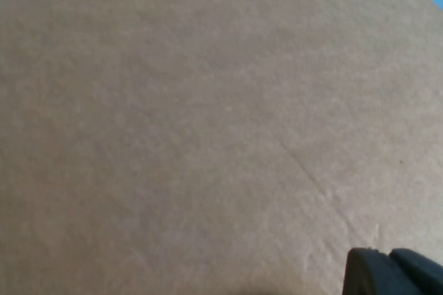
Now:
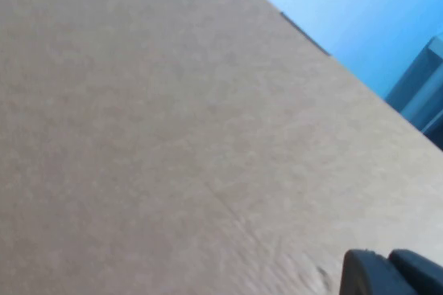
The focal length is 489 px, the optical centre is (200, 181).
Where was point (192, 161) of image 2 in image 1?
[259, 102]
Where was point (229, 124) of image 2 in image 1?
[305, 56]
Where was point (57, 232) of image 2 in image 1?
[58, 188]
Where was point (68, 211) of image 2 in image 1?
[76, 155]
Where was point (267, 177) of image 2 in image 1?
[357, 135]
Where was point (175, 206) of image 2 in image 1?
[235, 164]
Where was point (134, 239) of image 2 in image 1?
[176, 210]
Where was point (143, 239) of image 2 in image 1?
[191, 211]
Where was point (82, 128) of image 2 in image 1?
[103, 33]
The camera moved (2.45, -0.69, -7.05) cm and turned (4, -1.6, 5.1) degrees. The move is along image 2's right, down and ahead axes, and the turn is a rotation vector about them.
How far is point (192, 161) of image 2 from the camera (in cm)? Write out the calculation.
Match in image 1: (259, 102)
Lens distortion: small
Corrected for the turn = (259, 102) rotated by (-4, 1.6, -5.1) degrees = (267, 131)
Parallax in x = 267 - 192 = 75 px
Pixels from centre = 267 - 200 = 67 px
Depth = (focal length × move right - pixels from centre × move ahead) / parallax = (489 × 2.45 - 67 × (-7.05)) / 75 = (1198.05 - (-472.35)) / 75 = 1670.4 / 75 = 22.3 cm
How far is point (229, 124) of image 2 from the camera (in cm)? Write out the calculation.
Match in image 1: (305, 56)
Lens distortion: small
Corrected for the turn = (305, 56) rotated by (-4, 1.6, -5.1) degrees = (308, 82)
Parallax in x = 308 - 229 = 79 px
Pixels from centre = 308 - 200 = 108 px
Depth = (focal length × move right - pixels from centre × move ahead) / parallax = (489 × 2.45 - 108 × (-7.05)) / 79 = (1198.05 - (-761.4)) / 79 = 1959.45 / 79 = 24.8 cm
